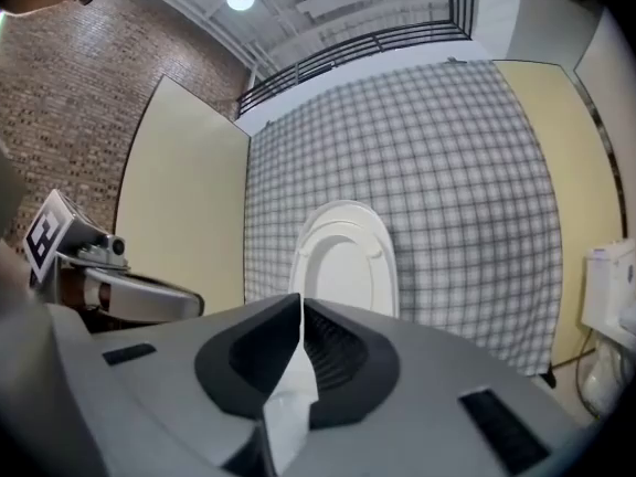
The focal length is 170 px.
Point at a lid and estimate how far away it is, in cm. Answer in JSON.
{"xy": [343, 262], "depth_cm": 56.6}
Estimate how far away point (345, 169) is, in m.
0.823
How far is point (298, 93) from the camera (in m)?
2.085
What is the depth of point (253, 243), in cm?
121.6
